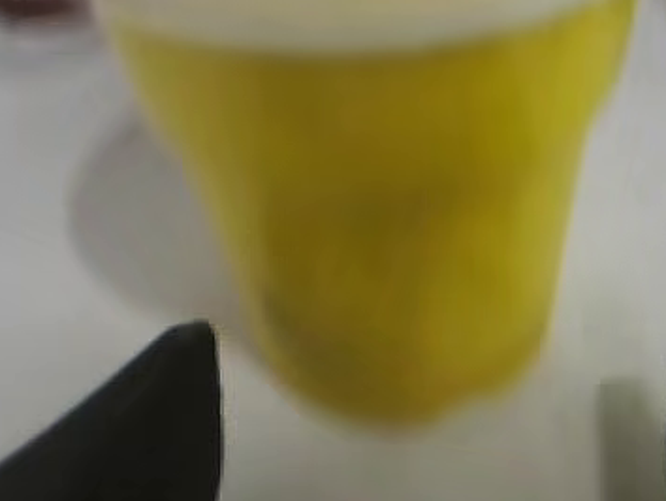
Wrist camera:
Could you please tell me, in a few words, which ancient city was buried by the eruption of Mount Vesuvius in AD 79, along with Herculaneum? Pompeii
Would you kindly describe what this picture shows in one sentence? A blurry close-up shows a yellow cup with a pale rim on a whitish surface, with a dark gripper finger at the lower left.
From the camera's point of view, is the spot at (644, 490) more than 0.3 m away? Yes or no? No.
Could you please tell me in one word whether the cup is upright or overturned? Upright
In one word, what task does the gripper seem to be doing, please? Reaching
